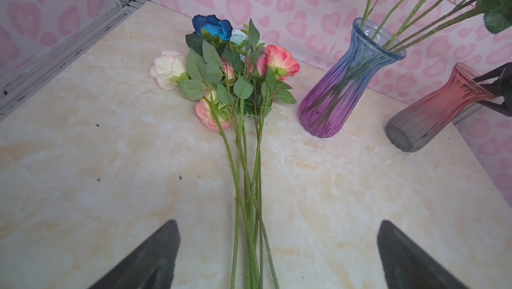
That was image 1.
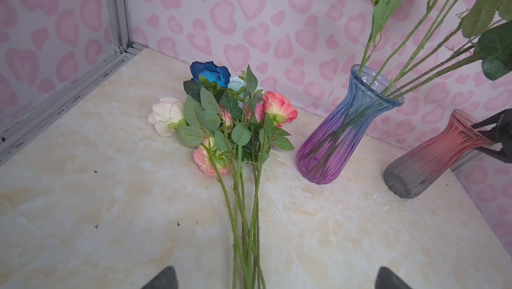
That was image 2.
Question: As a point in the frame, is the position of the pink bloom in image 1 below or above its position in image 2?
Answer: Above

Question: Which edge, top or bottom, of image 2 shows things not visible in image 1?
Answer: Top

